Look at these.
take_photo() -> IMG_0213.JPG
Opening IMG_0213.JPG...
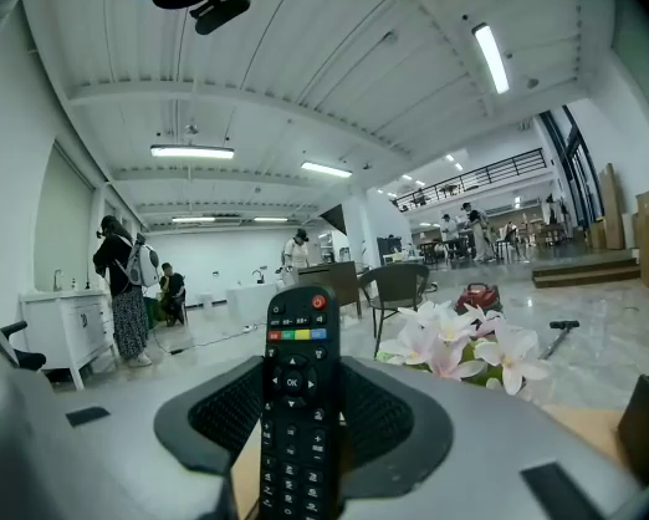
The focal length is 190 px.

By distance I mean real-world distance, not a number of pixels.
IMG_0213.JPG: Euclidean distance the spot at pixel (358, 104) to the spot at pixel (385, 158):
1.75 metres.
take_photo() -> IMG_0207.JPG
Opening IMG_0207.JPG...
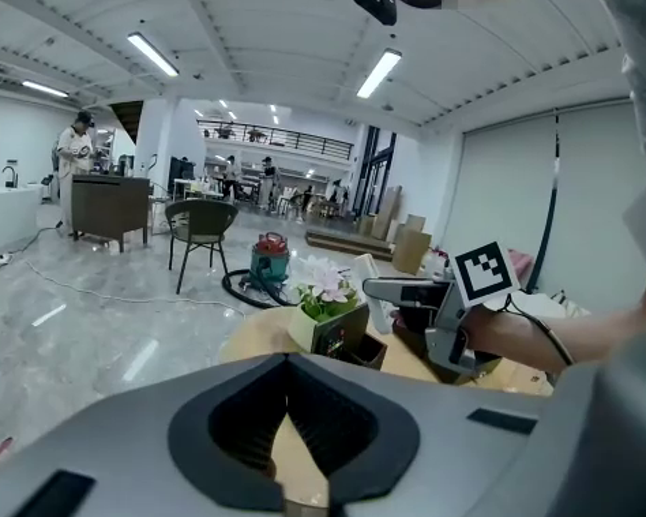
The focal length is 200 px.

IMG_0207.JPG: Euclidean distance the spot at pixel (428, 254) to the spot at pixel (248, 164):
4.78 metres.
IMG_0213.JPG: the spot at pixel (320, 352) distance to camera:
0.10 metres.
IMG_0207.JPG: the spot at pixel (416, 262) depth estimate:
3.45 metres.
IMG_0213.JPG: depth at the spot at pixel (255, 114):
2.09 metres.
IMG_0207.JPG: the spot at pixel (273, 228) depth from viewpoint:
4.17 metres.
